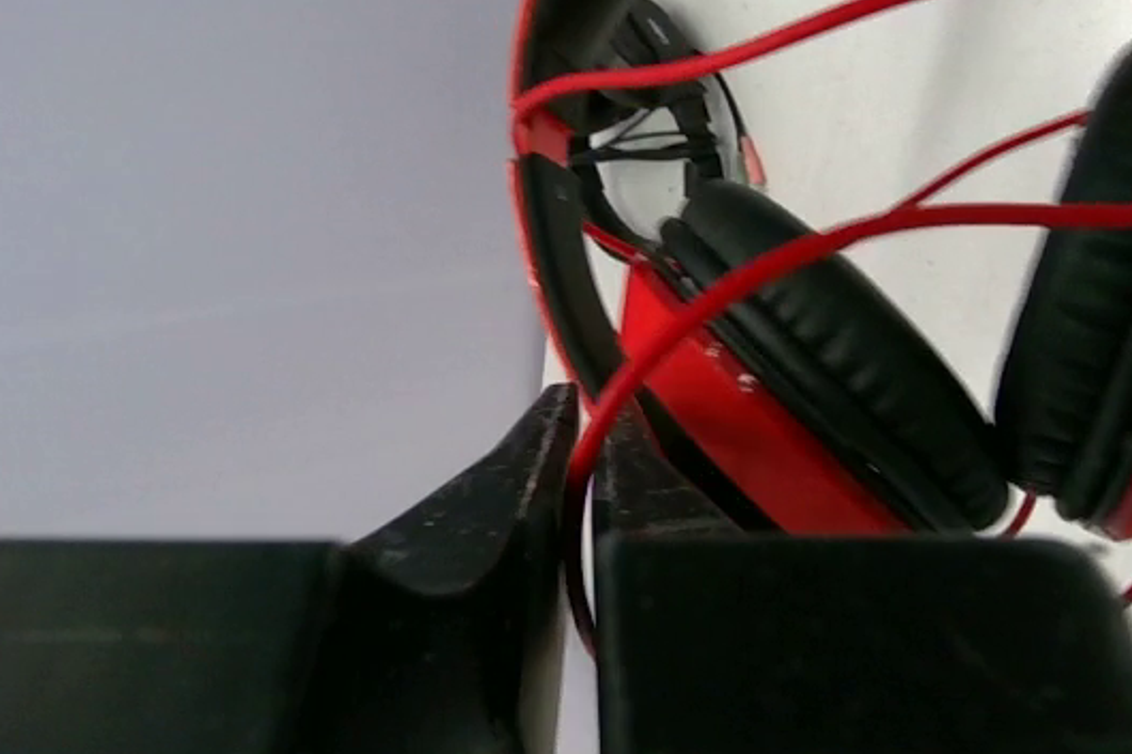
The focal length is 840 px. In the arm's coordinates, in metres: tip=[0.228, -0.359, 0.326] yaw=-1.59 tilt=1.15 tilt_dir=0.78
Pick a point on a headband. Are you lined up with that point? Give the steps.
Headband: pixel (569, 60)
Where the gripper would land if it went straight down: (672, 390)
Error right in the picture ≈ -0.056 m
Error up in the picture ≈ 0.065 m
Picture right, in the arm's axes = (cos(yaw), sin(yaw)) = (cos(-1.59), sin(-1.59)) = (-0.019, -1.000)
Picture up, in the arm's axes = (-sin(yaw), cos(yaw)) = (1.000, -0.019)
Move = error right × picture right + error up × picture up = -0.056 × (-0.019, -1.000) + 0.065 × (1.000, -0.019) = (0.066, 0.055) m
New position = tip + move = (0.228, -0.359) + (0.066, 0.055) = (0.294, -0.304) m
Distance to move = √(0.066² + 0.055²) = 0.086 m
Lined up (within 0.02 m)? 0.086 ≥ 0.02, so no
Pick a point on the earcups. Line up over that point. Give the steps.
Earcups: pixel (806, 368)
Where the gripper would land if it went straight down: (672, 390)
Error right in the picture ≈ 0.026 m
Error up in the picture ≈ 0.008 m
Picture right, in the arm's axes = (cos(yaw), sin(yaw)) = (cos(-1.59), sin(-1.59)) = (-0.019, -1.000)
Picture up, in the arm's axes = (-sin(yaw), cos(yaw)) = (1.000, -0.019)
Move = error right × picture right + error up × picture up = 0.026 × (-0.019, -1.000) + 0.008 × (1.000, -0.019) = (0.008, -0.026) m
New position = tip + move = (0.228, -0.359) + (0.008, -0.026) = (0.236, -0.385) m
Distance to move = √(0.008² + (-0.026)²) = 0.027 m
Lined up before the move (within 0.02 m)? 0.027 ≥ 0.02, so no
